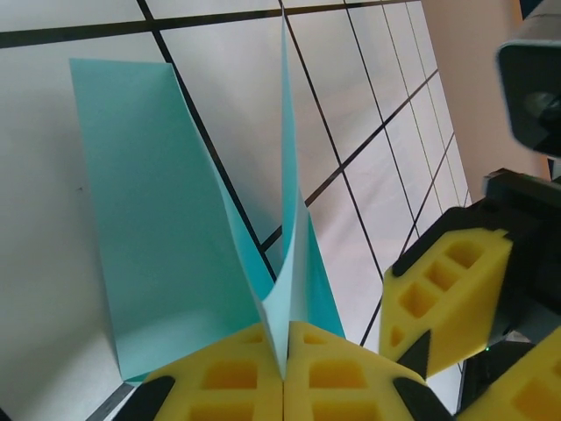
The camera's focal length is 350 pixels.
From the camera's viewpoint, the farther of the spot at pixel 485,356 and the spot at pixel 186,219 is the spot at pixel 485,356.
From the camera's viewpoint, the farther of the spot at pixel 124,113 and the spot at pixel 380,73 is the spot at pixel 380,73.
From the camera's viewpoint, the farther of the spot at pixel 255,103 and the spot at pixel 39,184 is the spot at pixel 255,103.
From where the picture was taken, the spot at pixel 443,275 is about 120 mm away.
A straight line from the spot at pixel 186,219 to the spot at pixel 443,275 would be 93 mm long.
